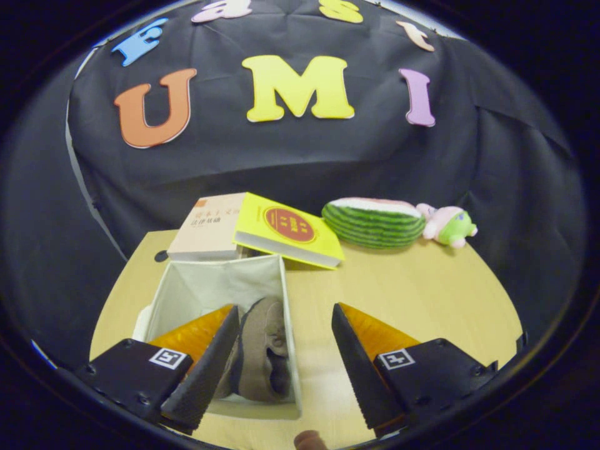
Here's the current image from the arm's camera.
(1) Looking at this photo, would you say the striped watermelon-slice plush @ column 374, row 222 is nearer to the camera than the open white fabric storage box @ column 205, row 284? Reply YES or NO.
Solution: NO
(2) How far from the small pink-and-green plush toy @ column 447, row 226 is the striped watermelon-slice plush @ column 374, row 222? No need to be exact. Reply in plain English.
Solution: They're about 27 cm apart.
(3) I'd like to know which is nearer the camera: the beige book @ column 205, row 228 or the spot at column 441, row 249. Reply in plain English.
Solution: The beige book @ column 205, row 228 is closest.
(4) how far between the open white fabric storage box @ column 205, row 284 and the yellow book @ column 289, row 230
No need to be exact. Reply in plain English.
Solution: Straight line: 23 cm.
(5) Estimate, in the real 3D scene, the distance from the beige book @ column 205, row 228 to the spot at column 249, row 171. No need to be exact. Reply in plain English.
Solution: approx 29 cm
